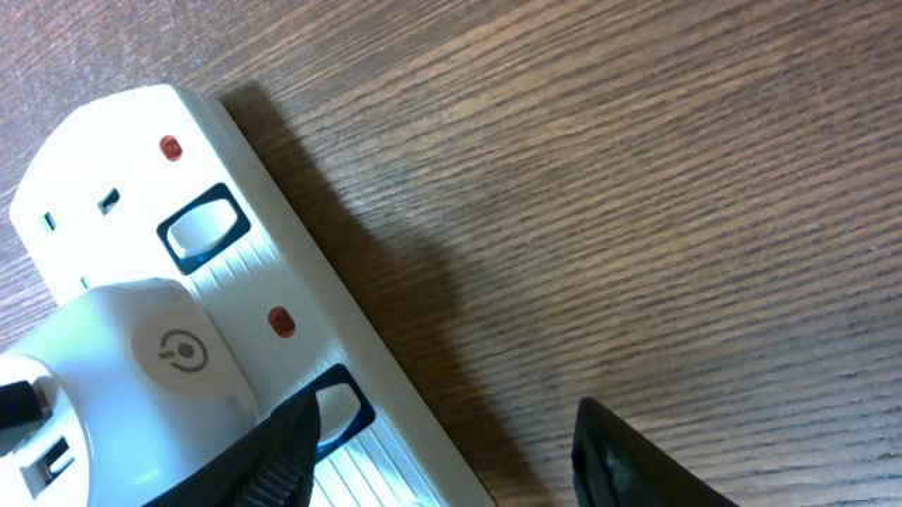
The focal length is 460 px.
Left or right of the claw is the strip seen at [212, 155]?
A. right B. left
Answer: B.
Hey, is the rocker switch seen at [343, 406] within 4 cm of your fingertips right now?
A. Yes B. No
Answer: A.
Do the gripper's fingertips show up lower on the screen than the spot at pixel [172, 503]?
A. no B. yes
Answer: A.
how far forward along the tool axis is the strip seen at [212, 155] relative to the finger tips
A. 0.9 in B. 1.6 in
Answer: B.
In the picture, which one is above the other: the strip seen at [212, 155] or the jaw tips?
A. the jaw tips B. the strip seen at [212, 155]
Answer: B.
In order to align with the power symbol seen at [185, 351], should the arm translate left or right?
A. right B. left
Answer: B.
